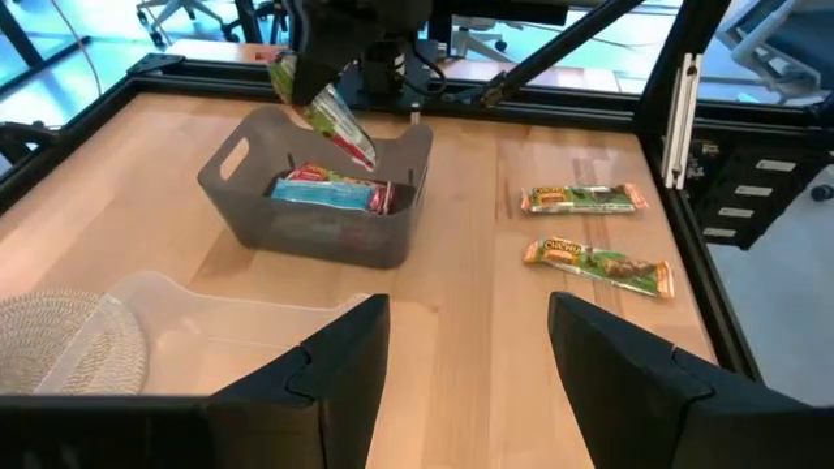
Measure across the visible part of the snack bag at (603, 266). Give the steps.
Real size ≈ 13.7 cm
Endpoints: (527, 249), (672, 282)
Size in the image = sqrt((672 - 527)^2 + (282 - 249)^2) = 149 px
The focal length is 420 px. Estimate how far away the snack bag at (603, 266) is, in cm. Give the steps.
Depth = focal length * real size / size in the image = 420 * 13.7 / 149 = 38.6 cm
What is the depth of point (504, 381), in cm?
34.1
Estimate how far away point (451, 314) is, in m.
0.38
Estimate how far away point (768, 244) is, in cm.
168.6
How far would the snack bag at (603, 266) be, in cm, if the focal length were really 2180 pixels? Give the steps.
Depth = focal length * real size / size in the image = 2180 * 13.7 / 149 = 200.4 cm
